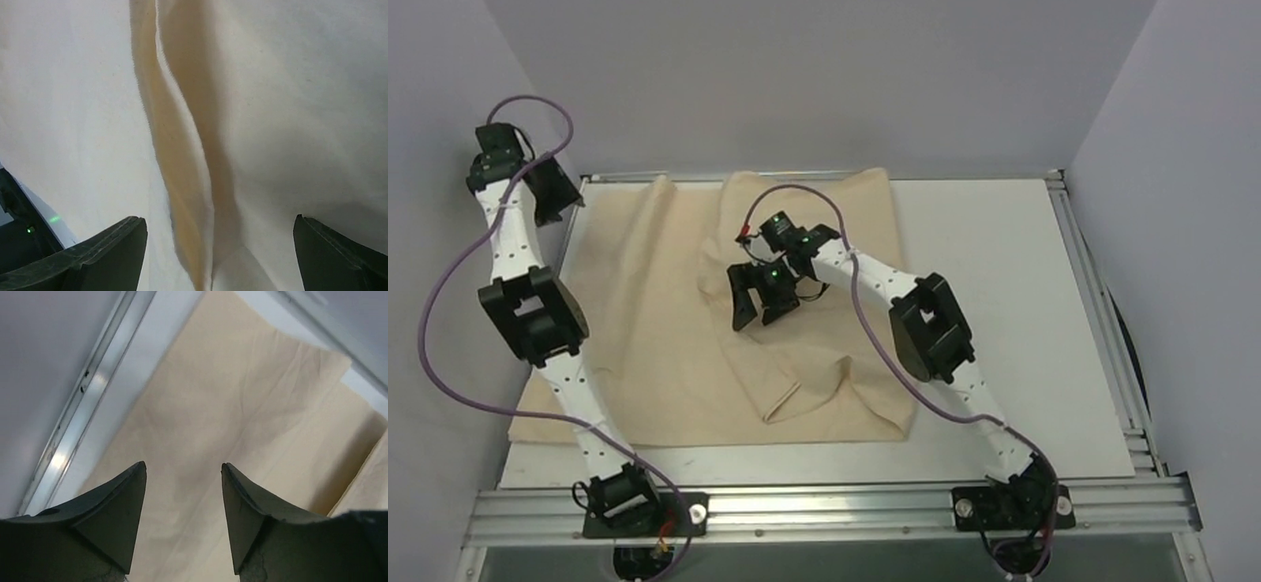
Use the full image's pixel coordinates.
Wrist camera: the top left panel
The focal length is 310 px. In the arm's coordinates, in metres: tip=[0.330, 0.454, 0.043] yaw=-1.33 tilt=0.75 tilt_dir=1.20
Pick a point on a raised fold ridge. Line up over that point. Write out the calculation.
Raised fold ridge: at (186, 173)
Where the gripper would land: (241, 198)
Offset right in the image ≈ -0.032 m
Offset up in the image ≈ 0.009 m
Image right, in the arm's axes = (cos(yaw), sin(yaw)) = (cos(-1.33), sin(-1.33)) = (0.238, -0.971)
Image up, in the arm's axes = (-sin(yaw), cos(yaw)) = (0.971, 0.238)
Move = offset right × image right + offset up × image up = -0.032 × (0.238, -0.971) + 0.009 × (0.971, 0.238) = (0.001, 0.033) m
Target = tip + move = (0.330, 0.454) + (0.001, 0.033) = (0.331, 0.487) m
Distance to move = √(0.001² + 0.033²) = 0.033 m
Lined up before moving (within 0.02 m)? 0.033 ≥ 0.02, so no
